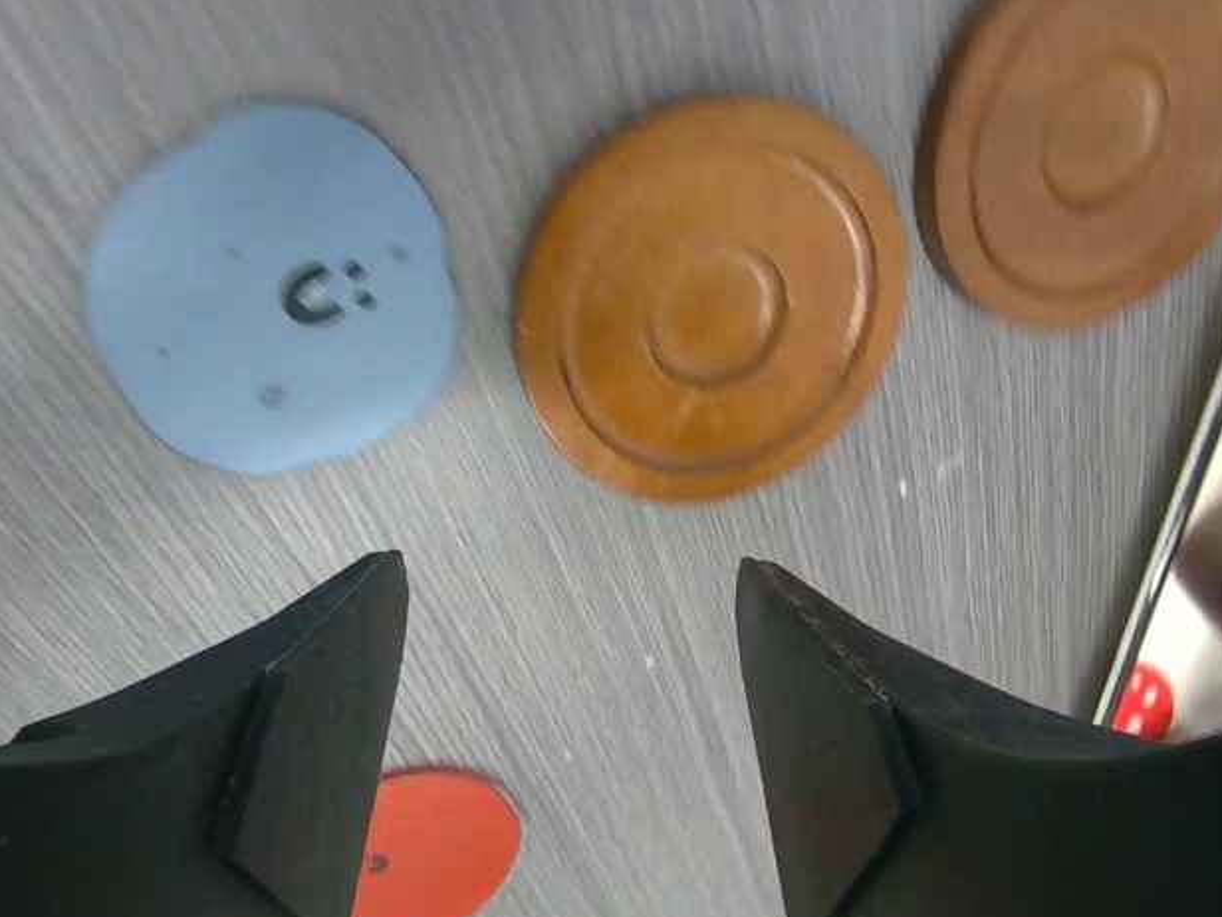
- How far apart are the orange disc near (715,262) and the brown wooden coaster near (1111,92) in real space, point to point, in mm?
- 119 mm
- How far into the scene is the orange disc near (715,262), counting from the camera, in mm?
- 222 mm
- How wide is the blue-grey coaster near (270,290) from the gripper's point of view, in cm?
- 8.6 cm
